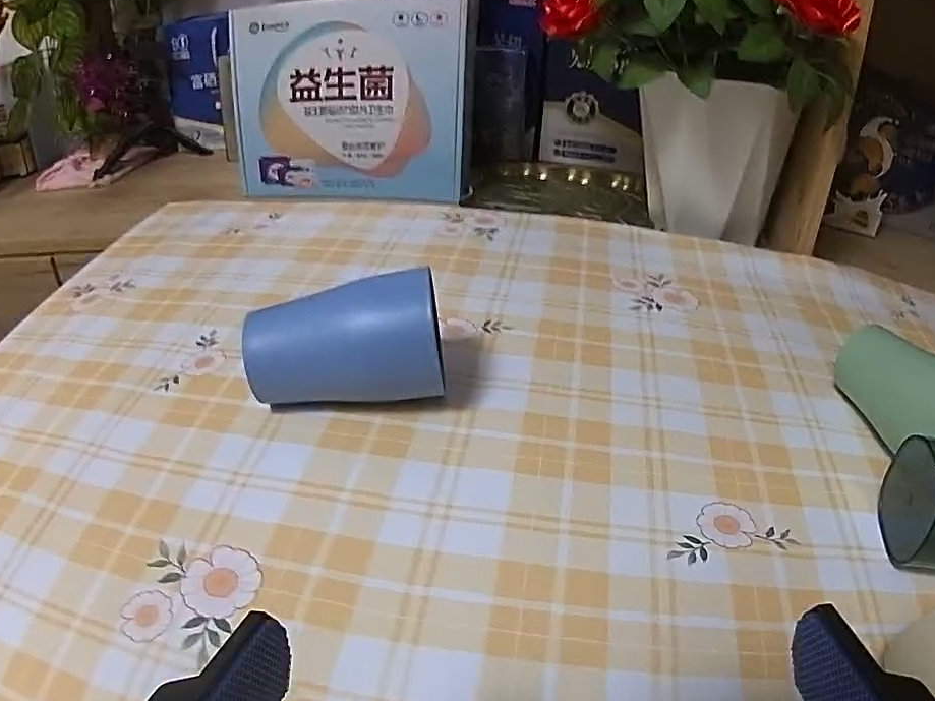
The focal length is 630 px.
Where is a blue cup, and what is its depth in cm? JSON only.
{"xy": [363, 342], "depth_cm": 30.4}
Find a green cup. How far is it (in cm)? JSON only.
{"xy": [911, 393], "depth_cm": 32.0}
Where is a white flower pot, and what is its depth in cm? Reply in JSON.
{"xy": [713, 158], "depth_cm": 53.1}
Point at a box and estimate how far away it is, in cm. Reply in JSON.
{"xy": [351, 94], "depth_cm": 58.3}
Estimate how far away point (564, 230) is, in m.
0.556
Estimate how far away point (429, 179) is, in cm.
64.8
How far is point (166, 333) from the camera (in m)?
0.388
